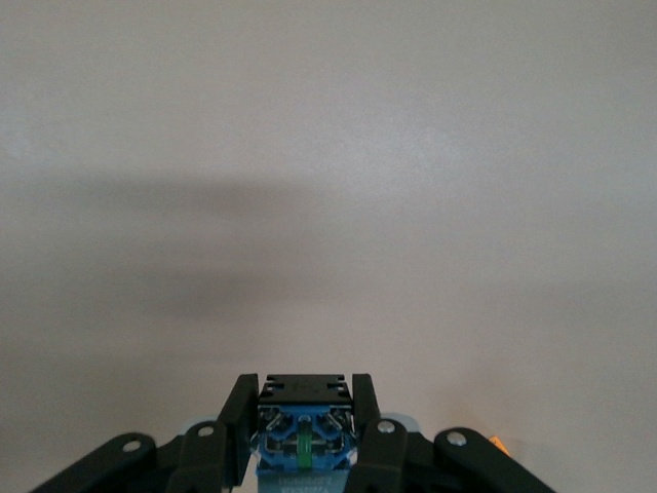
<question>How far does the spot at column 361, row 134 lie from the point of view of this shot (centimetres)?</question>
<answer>Estimated at 37.1 cm.</answer>
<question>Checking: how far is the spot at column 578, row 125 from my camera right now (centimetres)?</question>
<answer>The depth is 37.9 cm.</answer>
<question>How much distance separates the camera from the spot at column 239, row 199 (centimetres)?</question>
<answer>Maybe 37.7 cm.</answer>
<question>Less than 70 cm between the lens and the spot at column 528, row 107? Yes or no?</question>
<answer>Yes</answer>
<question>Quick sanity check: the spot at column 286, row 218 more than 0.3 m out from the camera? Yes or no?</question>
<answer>Yes</answer>
